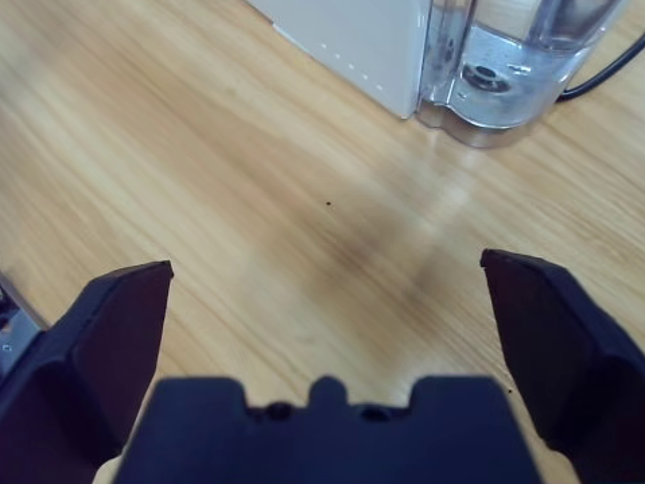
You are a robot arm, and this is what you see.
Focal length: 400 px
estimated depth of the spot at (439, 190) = 26.3 cm.
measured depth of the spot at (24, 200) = 31.0 cm.
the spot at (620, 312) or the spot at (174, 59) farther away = The spot at (174, 59).
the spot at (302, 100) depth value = 29.4 cm.
